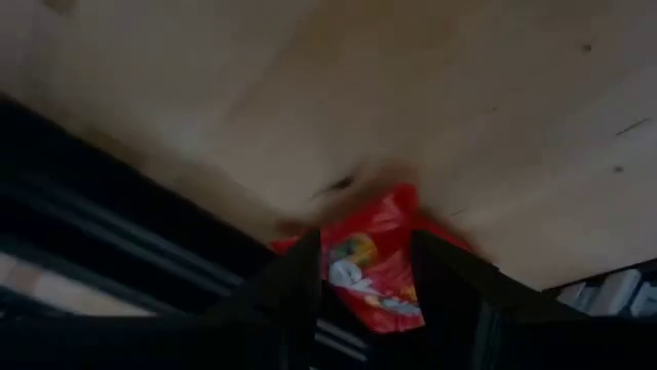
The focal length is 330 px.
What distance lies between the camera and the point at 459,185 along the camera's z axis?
0.11 metres

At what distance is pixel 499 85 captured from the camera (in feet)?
0.28

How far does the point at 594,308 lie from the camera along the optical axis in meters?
0.13

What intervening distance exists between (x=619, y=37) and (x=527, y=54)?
19 mm

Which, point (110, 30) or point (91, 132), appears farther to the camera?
point (91, 132)

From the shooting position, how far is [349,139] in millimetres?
103

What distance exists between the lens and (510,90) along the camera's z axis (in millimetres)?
87

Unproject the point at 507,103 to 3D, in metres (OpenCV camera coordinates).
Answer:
(0.048, -0.023, 0.089)

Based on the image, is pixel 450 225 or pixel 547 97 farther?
pixel 450 225

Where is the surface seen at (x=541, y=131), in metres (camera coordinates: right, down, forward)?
(0.060, -0.016, 0.094)

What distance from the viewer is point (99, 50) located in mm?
90

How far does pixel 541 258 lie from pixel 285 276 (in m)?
0.11

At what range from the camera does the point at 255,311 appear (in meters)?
0.06

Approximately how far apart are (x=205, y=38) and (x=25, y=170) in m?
0.08

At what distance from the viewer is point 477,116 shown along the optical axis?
9.3 cm

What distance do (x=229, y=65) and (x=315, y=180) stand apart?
0.05m
